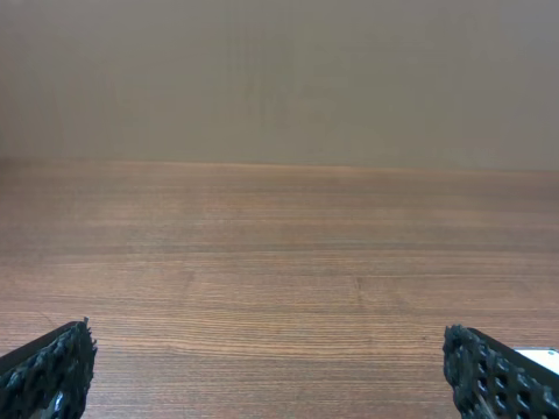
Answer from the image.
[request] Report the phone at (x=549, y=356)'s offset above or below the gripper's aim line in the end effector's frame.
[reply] Move 6.4 in down.
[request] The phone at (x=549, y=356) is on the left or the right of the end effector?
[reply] Right, I think.
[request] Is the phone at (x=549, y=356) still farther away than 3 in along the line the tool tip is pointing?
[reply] Yes
